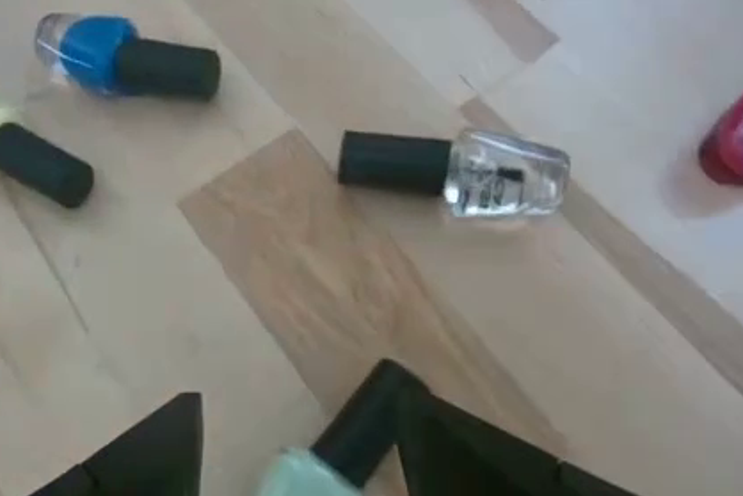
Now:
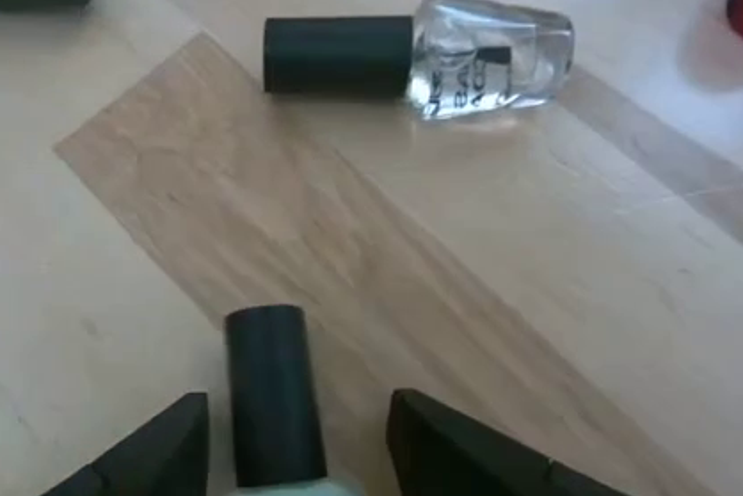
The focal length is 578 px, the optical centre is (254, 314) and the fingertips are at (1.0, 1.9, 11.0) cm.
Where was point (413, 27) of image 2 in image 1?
[451, 149]
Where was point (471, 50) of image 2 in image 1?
[494, 170]
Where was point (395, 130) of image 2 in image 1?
[432, 221]
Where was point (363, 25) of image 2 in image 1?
[415, 144]
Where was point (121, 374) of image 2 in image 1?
[209, 374]
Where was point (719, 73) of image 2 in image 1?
[687, 203]
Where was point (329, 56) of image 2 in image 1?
[388, 163]
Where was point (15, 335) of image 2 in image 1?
[135, 337]
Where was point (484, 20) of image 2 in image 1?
[507, 148]
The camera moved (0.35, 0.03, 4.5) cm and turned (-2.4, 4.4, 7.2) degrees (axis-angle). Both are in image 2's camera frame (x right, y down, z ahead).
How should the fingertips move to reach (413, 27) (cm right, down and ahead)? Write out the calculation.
In image 1: (451, 149)
Lens distortion: small
Corrected for the turn = (451, 149) rotated by (2.4, -4.4, -7.2) degrees = (382, 106)
Parallax in y = 106 - 27 = 79 px
Pixels from centre = 106 - 314 = -208 px
Depth = (focal length · move down - pixels from centre · move ahead) / parallax = (578 · 0.03 - (-208) · 4.5) / 79 = (17.34 - (-936)) / 79 = 953.34 / 79 = 12.1 cm
Right of the camera = (x - centre x) · depth / focal length = (413 - 254) · 12.1 / 578 = 3.3 cm
Down from the camera = (y - centre y) · depth / focal length = (27 - 314) · 12.1 / 578 = -6.0 cm
Offset = (right, down, depth) - fingertips = (3.3, -6.0, 12.1) - (1.0, 1.9, 11.0) = (2.3, -7.9, 1.1) cm
Between the fingers? no
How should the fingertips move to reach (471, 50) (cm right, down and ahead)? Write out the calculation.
In image 1: (494, 170)
Lens distortion: small
Corrected for the turn = (494, 170) rotated by (2.4, -4.4, -7.2) degrees = (425, 122)
Parallax in y = 122 - 50 = 72 px
Pixels from centre = 122 - 314 = -192 px
Depth = (focal length · move down - pixels from centre · move ahead) / parallax = (578 · 0.03 - (-192) · 4.5) / 72 = (17.34 - (-864)) / 72 = 881.34 / 72 = 12.2 cm
Right of the camera = (x - centre x) · depth / focal length = (471 - 254) · 12.2 / 578 = 4.6 cm
Down from the camera = (y - centre y) · depth / focal length = (50 - 314) · 12.2 / 578 = -5.6 cm
Offset = (right, down, depth) - fingertips = (4.6, -5.6, 12.2) - (1.0, 1.9, 11.0) = (3.6, -7.5, 1.2) cm
Between the fingers? no
